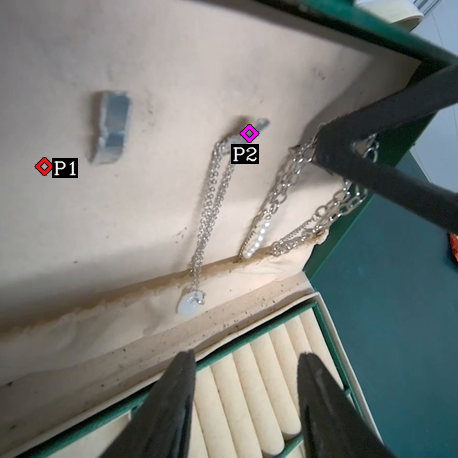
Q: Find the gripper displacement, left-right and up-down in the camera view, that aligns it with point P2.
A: Right by 0 centimeters; up by 7 centimeters.
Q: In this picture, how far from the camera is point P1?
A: 7 centimeters.
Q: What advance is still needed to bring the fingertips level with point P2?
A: 4 centimeters.
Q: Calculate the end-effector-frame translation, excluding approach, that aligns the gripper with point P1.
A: Left by 6 centimeters; up by 7 centimeters.
